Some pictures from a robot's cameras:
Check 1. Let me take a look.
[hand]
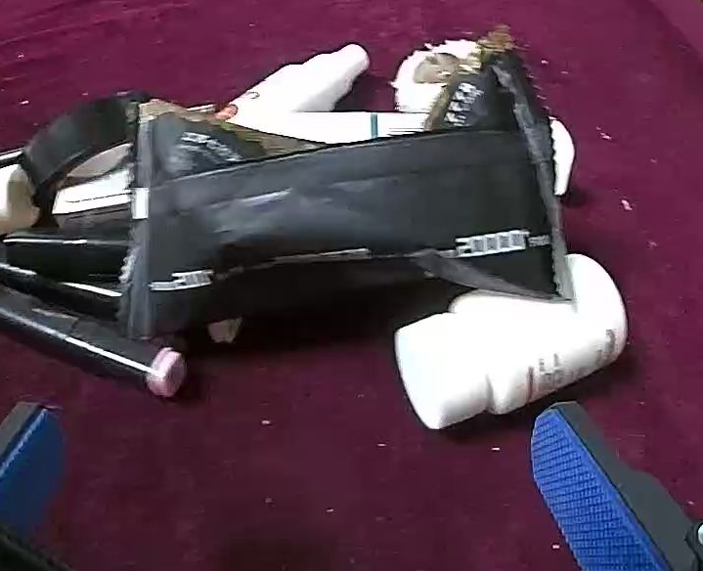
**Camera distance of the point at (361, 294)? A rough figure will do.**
Approximately 0.16 metres.

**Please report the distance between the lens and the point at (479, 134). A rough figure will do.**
Approximately 0.15 metres.

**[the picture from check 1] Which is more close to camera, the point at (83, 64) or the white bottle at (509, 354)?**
The white bottle at (509, 354).

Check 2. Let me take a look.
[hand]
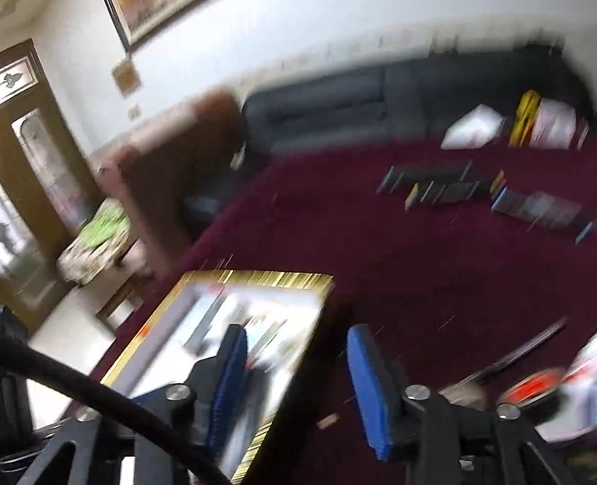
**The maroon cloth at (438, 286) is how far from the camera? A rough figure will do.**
Approximately 0.32 metres.

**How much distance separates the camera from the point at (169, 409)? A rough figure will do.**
Approximately 0.07 metres.

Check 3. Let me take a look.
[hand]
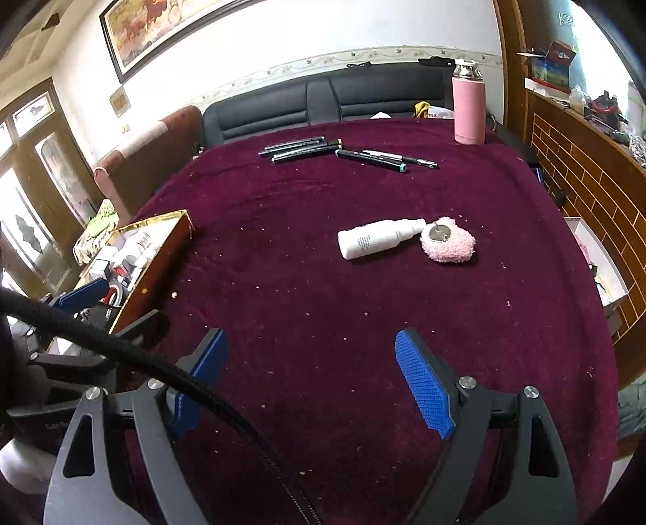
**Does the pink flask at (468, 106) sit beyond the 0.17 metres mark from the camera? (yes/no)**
Yes.

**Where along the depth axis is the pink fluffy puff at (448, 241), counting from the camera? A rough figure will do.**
Approximately 0.21 metres.

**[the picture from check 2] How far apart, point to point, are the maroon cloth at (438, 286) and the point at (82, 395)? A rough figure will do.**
Approximately 0.34 metres.

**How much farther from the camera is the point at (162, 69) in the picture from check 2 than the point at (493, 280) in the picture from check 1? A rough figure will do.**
1.66 metres.

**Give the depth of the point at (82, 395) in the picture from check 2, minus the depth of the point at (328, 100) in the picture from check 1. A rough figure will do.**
-0.20 metres.

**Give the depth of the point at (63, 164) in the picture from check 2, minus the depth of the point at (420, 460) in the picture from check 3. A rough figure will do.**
2.28 metres.

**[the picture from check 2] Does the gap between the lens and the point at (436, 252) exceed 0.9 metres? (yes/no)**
No.

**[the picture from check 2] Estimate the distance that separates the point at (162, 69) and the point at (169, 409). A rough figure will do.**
Approximately 2.35 metres.

